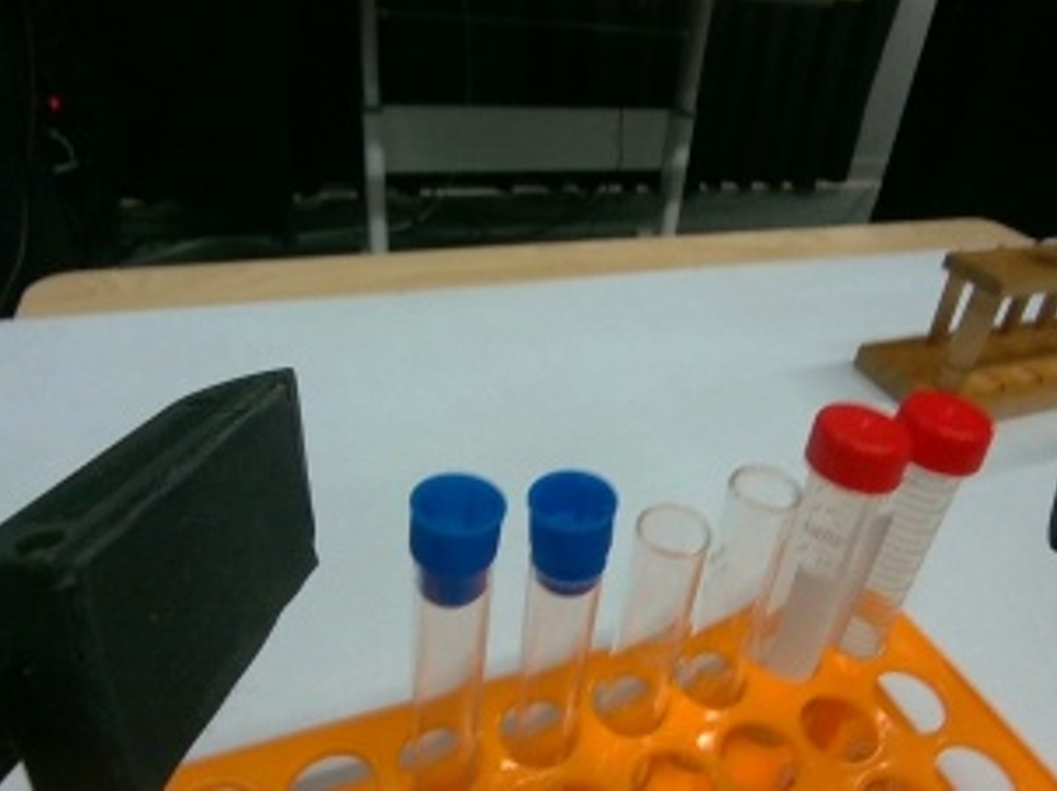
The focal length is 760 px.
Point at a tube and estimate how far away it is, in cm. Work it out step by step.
Pixel: (568, 498)
Edges: (525, 614), (591, 622)
Size in pixels = sqrt((591 - 525)^2 + (622 - 614)^2) = 66 px
True size ≈ 1.3 cm
Distance from the camera = focal length * true size / size in pixels = 760 * 1.3 / 66 = 15.0 cm
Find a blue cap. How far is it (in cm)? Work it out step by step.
Pixel: (456, 502)
Edges: (458, 474), (458, 603)
Size in pixels = 603 - 474 = 129 px
True size ≈ 2.4 cm
Distance from the camera = focal length * true size / size in pixels = 760 * 2.4 / 129 = 14.1 cm
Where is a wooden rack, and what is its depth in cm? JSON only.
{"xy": [1013, 355], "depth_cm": 43.3}
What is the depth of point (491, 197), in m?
2.287
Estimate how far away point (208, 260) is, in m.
1.747
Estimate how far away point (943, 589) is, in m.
0.289
